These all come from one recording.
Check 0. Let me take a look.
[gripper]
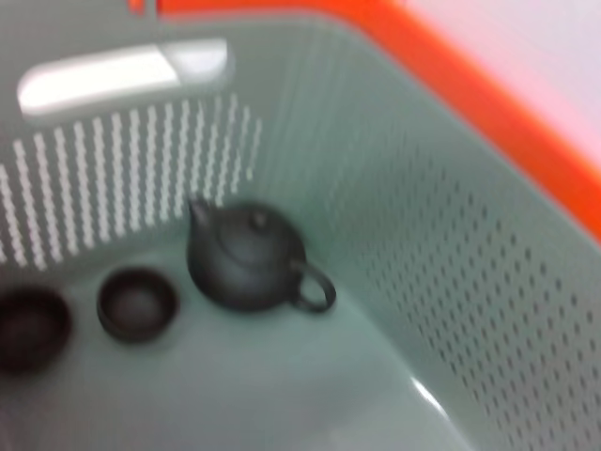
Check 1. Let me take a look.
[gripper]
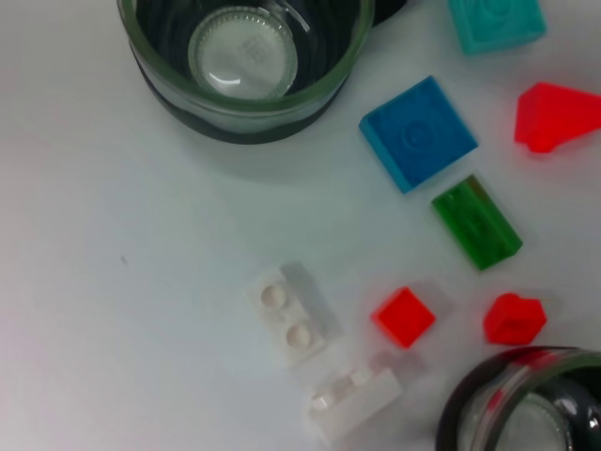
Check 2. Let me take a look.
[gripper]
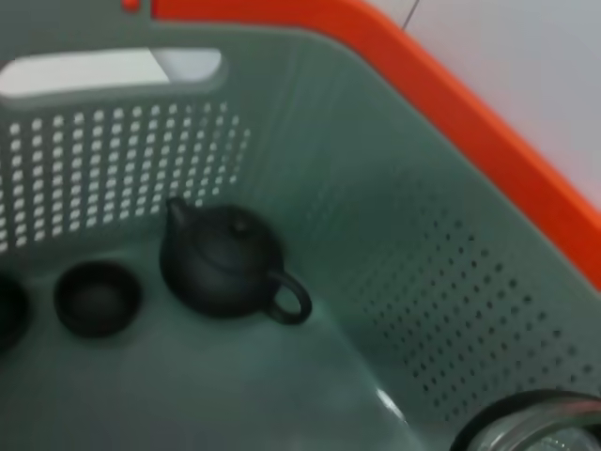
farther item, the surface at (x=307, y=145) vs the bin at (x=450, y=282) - the surface at (x=307, y=145)
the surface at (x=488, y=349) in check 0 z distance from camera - 33.5 cm
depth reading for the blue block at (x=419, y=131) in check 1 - 21.0 cm
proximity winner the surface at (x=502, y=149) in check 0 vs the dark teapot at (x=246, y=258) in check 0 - the surface at (x=502, y=149) in check 0
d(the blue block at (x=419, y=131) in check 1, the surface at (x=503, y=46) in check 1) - 5.4 cm
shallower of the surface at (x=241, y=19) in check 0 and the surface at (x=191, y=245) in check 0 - the surface at (x=241, y=19) in check 0
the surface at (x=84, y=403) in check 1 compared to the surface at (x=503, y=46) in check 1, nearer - the surface at (x=84, y=403) in check 1
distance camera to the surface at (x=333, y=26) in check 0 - 33.1 cm
